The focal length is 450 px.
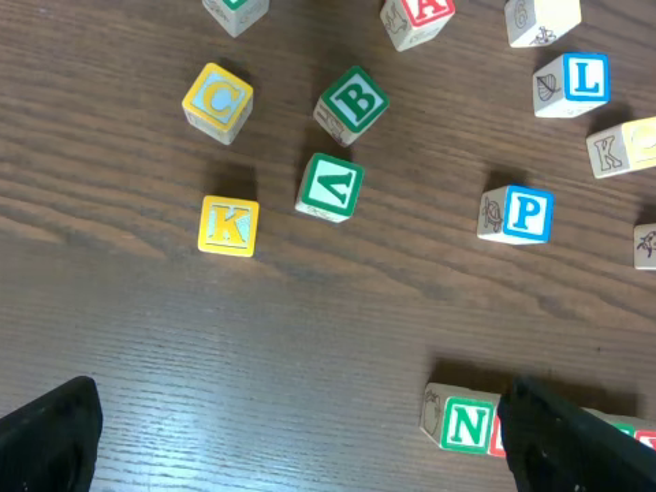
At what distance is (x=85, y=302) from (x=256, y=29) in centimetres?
19.7

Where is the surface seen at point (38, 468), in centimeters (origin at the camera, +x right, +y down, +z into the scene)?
(-4.9, 3.8, 7.1)

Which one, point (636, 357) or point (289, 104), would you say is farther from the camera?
point (636, 357)

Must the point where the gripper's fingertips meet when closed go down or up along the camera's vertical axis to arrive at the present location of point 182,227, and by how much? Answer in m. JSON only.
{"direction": "up", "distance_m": 0.045}

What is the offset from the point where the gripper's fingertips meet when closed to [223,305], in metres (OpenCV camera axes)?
(-0.056, 0.002, 0.169)

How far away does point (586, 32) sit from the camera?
31.8 cm

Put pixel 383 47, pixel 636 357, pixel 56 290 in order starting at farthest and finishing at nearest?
pixel 636 357 → pixel 383 47 → pixel 56 290

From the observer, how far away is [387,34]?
11.45 inches

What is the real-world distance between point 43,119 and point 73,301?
10.9 cm

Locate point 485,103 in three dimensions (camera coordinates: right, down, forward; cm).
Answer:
(10.4, -9.5, 30.1)

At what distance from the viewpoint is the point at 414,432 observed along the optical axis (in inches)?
11.16

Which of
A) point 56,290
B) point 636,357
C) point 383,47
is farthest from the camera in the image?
point 636,357

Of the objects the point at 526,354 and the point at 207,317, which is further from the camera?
the point at 526,354

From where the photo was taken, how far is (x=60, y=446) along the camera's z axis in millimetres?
77

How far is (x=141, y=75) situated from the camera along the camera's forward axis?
10.27 inches

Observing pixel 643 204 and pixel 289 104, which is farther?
pixel 643 204

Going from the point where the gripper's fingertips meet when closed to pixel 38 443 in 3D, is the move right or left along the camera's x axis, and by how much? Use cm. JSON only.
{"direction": "left", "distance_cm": 4.0}

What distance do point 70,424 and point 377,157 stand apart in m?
0.239

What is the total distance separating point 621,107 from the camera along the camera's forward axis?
32.0cm

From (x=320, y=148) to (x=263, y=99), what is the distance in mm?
47

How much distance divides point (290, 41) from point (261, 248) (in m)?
0.132

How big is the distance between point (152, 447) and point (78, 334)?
80 mm

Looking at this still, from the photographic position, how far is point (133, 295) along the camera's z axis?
25.5 centimetres

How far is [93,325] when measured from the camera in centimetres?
25.0

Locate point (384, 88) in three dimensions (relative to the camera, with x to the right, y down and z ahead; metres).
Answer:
(0.036, -0.102, 0.289)

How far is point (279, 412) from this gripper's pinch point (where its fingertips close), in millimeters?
187

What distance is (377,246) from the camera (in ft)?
0.931
